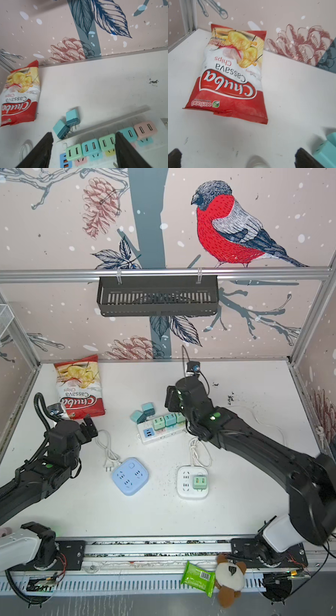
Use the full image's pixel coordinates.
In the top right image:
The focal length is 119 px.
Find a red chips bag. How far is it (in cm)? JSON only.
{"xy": [230, 78], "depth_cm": 28.3}
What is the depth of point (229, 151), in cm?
22.4
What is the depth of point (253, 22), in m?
0.455
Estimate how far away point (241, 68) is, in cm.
31.3
